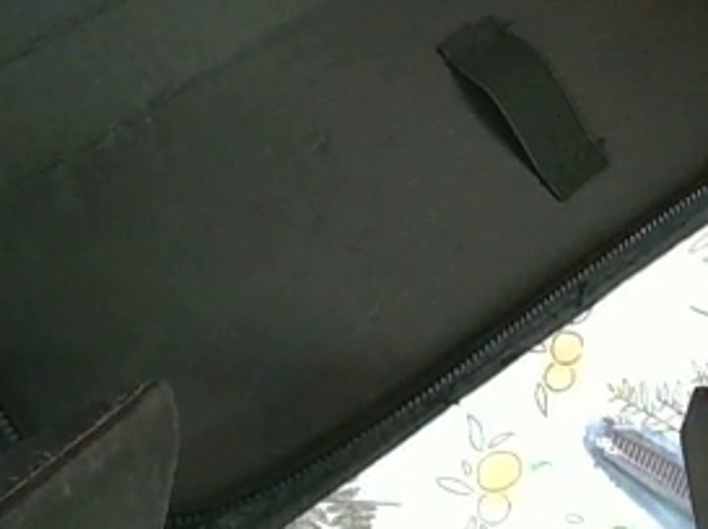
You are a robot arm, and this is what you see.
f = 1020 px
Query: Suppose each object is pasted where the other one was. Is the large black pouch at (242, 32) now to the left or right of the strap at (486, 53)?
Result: right
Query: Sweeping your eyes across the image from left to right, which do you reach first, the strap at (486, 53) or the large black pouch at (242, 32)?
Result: the large black pouch
